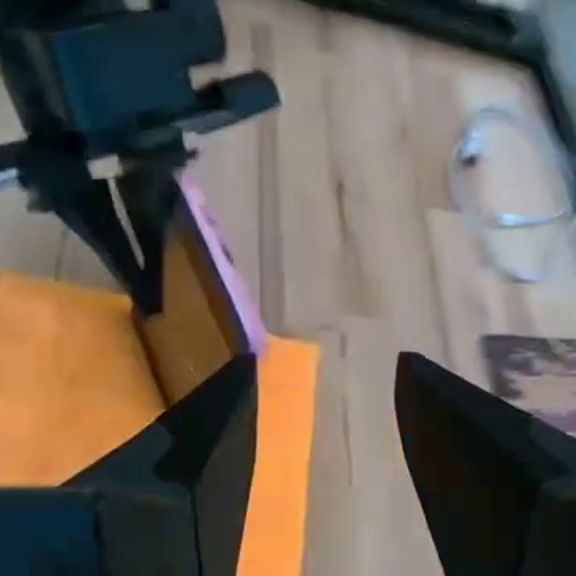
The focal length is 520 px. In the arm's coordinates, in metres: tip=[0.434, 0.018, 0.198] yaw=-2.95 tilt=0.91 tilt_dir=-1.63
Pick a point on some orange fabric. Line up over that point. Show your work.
Orange fabric: at (48, 397)
Going straight down, the gripper lands at: (184, 502)
Gap right in the image: about -0.080 m
Gap up in the image: about 0.048 m
Image right, in the arm's axes = (cos(yaw), sin(yaw)) = (cos(-2.95), sin(-2.95)) = (-0.982, -0.190)
Image up, in the arm's axes = (-sin(yaw), cos(yaw)) = (0.190, -0.982)
Move = gap right * image right + gap up * image up = -0.080 * (-0.982, -0.190) + 0.048 * (0.190, -0.982) = (0.088, -0.032) m
Target = tip + move = (0.434, 0.018) + (0.088, -0.032) = (0.522, -0.014) m
Distance to move = sqrt(0.088^2 + (-0.032)^2) = 0.094 m
Lined up before moving (within 0.02 m)? 0.094 >= 0.02, so no
